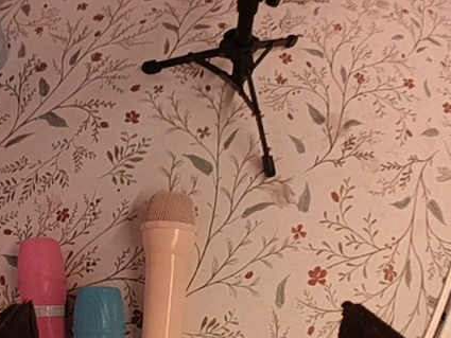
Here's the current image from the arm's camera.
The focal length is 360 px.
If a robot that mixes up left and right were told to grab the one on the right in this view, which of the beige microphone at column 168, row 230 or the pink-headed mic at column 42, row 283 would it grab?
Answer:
the pink-headed mic
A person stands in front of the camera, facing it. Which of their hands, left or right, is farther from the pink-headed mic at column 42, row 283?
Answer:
left
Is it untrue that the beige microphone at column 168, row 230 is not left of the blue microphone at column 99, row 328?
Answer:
no
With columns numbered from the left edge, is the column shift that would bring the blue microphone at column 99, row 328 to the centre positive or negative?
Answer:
positive
